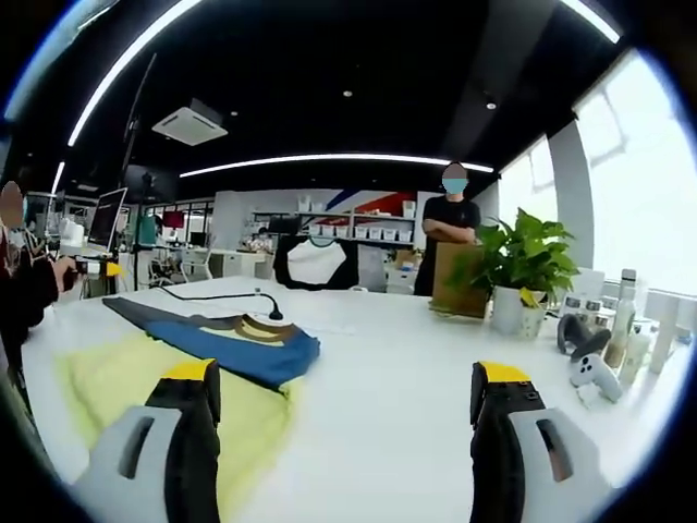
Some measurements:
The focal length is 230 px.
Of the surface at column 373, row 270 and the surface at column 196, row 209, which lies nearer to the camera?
Looks like the surface at column 373, row 270.

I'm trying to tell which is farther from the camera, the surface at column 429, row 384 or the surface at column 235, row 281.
The surface at column 235, row 281 is the farther one.

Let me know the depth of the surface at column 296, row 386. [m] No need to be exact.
Its depth is about 0.26 meters.

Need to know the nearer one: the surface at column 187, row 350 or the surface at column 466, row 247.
Looks like the surface at column 187, row 350.

